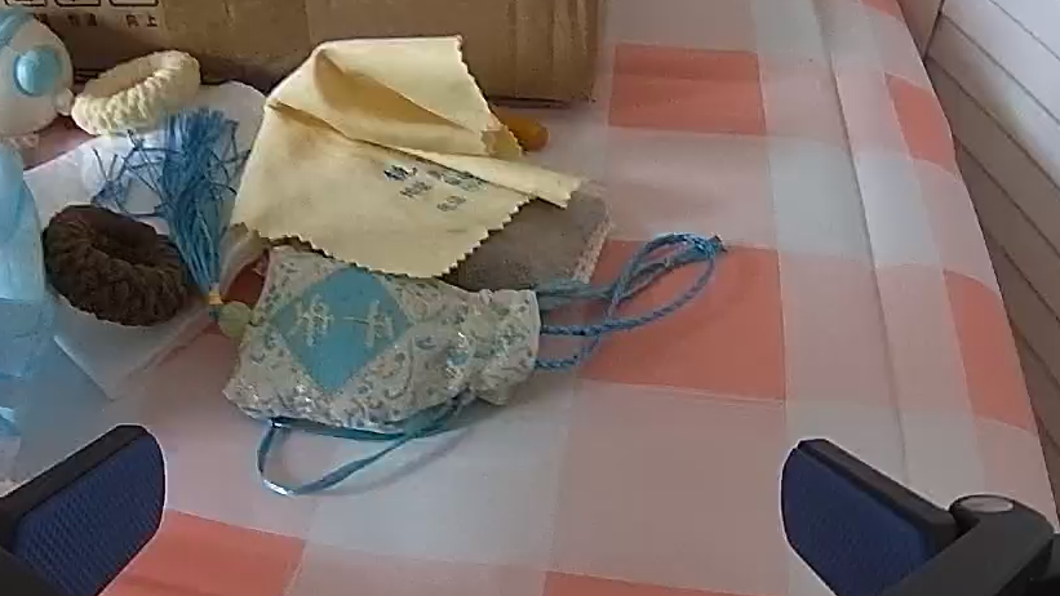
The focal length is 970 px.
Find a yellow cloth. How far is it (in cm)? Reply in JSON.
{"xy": [382, 158], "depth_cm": 28.9}
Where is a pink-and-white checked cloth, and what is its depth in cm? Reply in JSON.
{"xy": [590, 542], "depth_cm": 20.4}
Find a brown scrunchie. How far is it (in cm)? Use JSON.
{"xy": [118, 268], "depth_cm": 22.4}
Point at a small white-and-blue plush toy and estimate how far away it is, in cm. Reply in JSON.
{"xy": [3, 65], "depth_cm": 29.4}
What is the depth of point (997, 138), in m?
0.399
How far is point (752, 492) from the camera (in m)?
0.213
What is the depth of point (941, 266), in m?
0.268
